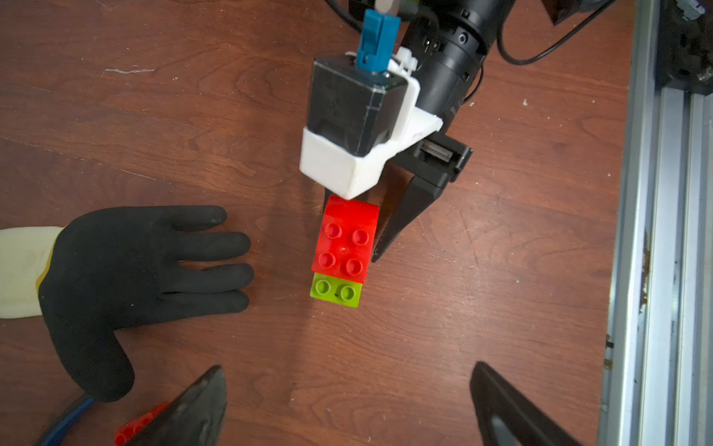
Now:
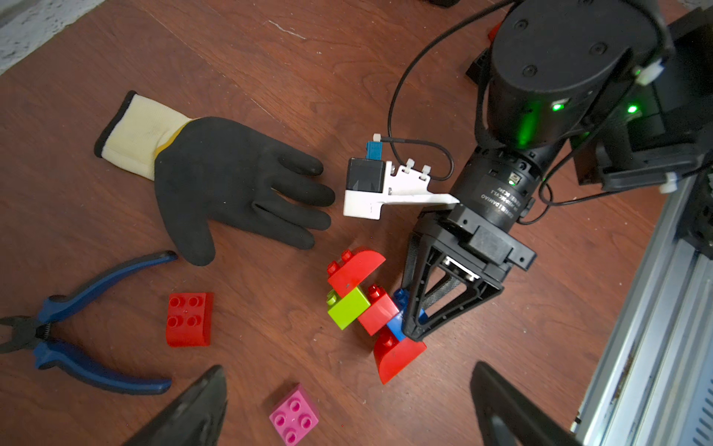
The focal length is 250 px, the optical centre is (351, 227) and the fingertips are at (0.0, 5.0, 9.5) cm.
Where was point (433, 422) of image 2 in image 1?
[450, 426]
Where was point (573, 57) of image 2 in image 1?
out of view
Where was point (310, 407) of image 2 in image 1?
out of view
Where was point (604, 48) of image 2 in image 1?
out of view
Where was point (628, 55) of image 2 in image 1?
out of view
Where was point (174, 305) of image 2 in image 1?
[120, 443]
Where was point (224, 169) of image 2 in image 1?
[115, 269]
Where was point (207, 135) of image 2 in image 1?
[80, 241]
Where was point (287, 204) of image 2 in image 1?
[197, 275]
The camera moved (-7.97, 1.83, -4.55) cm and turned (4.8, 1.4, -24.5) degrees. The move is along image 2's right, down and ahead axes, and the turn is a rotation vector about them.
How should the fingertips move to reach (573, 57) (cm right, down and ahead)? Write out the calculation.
Match in image 1: out of view, so can't triangulate
Depth by eye ~ 12.6 cm
Right of the camera ~ 11.2 cm
Down from the camera ~ -8.0 cm
From the fingertips = (right, down, depth) - fingertips = (11.2, -8.0, 12.6) - (0.0, 5.0, 9.5) = (11.2, -13.0, 3.1) cm
Between the fingers? no
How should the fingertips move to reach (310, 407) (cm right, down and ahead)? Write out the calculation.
Match in image 1: out of view, so can't triangulate
Depth by eye ~ 22.8 cm
Right of the camera ~ -3.7 cm
Down from the camera ~ 15.3 cm
From the fingertips = (right, down, depth) - fingertips = (-3.7, 15.3, 22.8) - (0.0, 5.0, 9.5) = (-3.7, 10.3, 13.3) cm
Between the fingers? no
